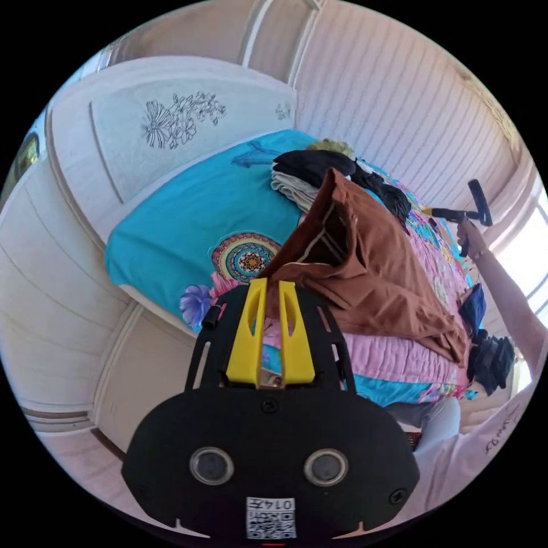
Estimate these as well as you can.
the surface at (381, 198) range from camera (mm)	855
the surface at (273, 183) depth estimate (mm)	571
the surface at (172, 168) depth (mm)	427
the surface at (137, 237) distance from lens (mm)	333
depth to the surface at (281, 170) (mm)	527
